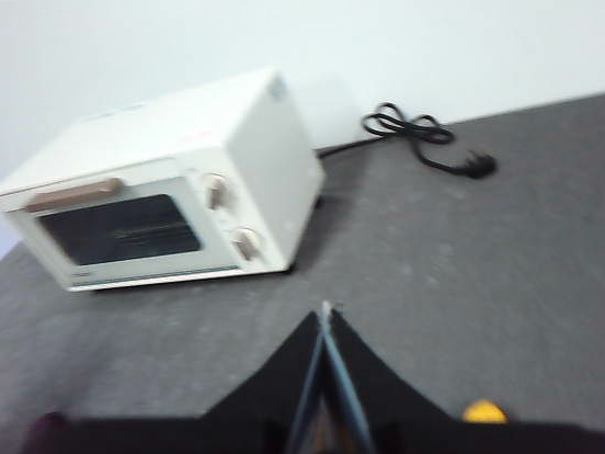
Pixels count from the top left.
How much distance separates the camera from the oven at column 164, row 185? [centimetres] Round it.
approximately 56 cm
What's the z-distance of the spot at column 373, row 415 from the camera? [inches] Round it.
approximately 3 in
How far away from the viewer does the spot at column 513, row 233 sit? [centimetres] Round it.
approximately 54 cm
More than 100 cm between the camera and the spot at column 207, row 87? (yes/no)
no
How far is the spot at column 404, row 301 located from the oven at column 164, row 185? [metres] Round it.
approximately 0.29 m
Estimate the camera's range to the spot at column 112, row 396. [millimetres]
approximately 570 mm
